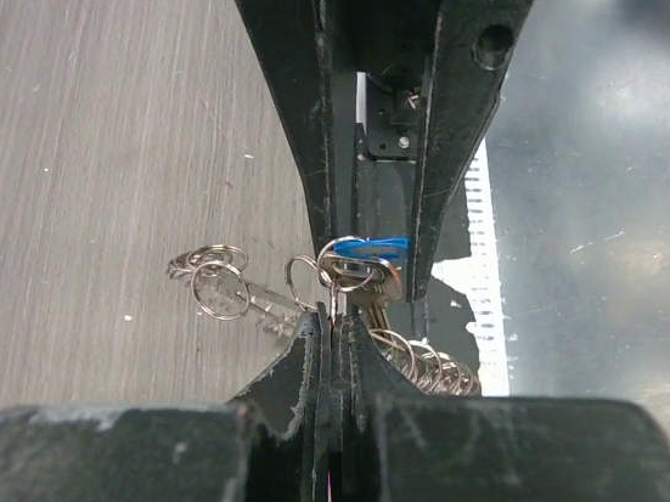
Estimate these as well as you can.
1. Is the point at (634, 12) further back in the scene than the point at (342, 305)?
yes
2. What is the depth value of the point at (195, 102)?
Around 48.8 centimetres.
3. which one is more distant the point at (415, 259) or the point at (245, 74)
It would be the point at (245, 74).
4. What depth does the camera see the point at (517, 215) at?
44.9 centimetres.
